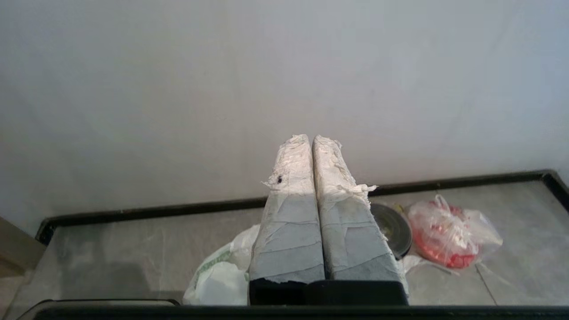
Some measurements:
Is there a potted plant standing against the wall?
No, there is no potted plant against the wall.
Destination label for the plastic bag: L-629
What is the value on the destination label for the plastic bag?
L-629
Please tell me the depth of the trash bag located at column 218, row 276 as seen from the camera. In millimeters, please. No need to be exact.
572
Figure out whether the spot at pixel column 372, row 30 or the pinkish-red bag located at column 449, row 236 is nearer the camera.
spot at pixel column 372, row 30
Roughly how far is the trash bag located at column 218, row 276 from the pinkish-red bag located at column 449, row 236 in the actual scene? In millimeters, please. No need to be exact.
580
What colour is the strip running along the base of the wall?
Black
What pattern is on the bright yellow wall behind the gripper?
The wall is plain and pale grey, not yellow.
